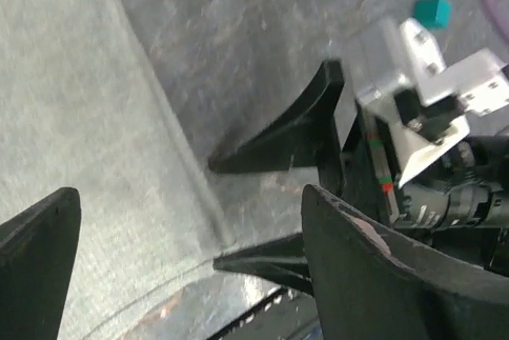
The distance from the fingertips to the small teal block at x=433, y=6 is 0.423 metres.
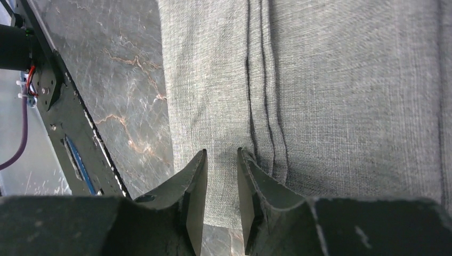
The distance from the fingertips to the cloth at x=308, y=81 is 0.068 metres.
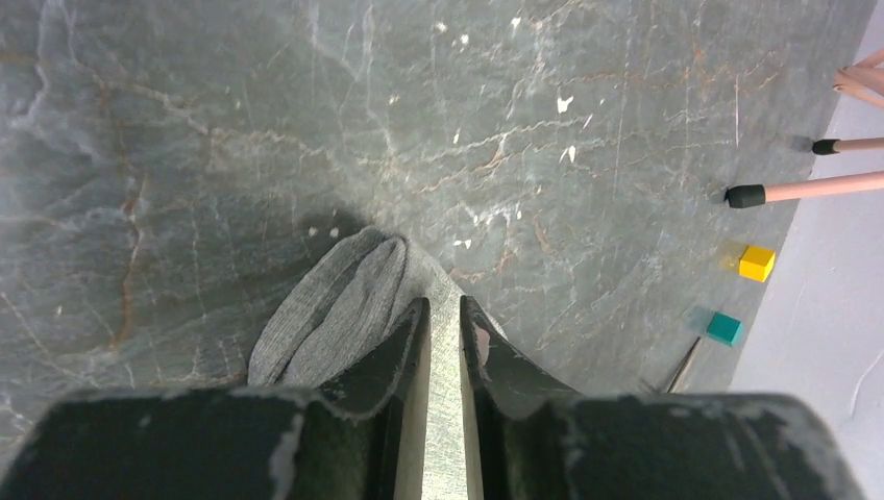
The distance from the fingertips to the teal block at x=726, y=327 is 0.445 metres.
